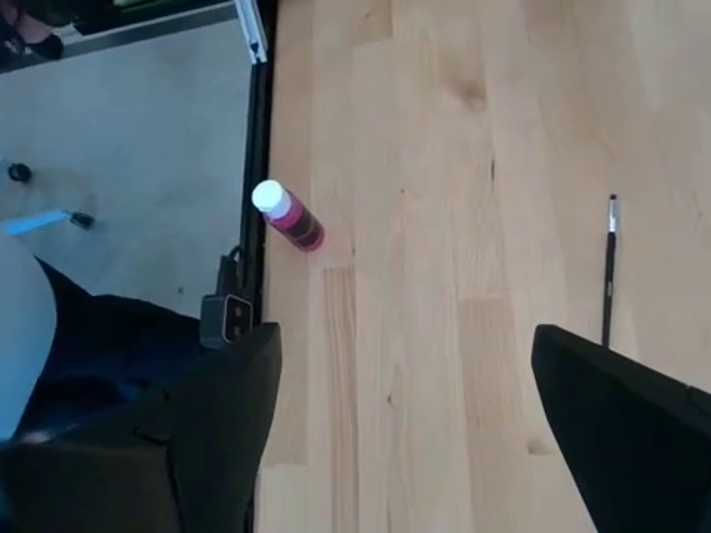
(1) Depth-wise, which is further back, pixel 425,256 or pixel 193,176?
(A) pixel 425,256 (B) pixel 193,176
Solution: B
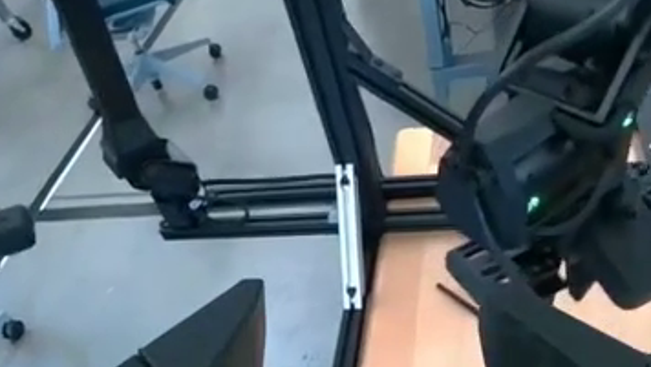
(2) Depth-wise, which is further back, pixel 105,83 or pixel 233,307?
(A) pixel 233,307 (B) pixel 105,83
Solution: B
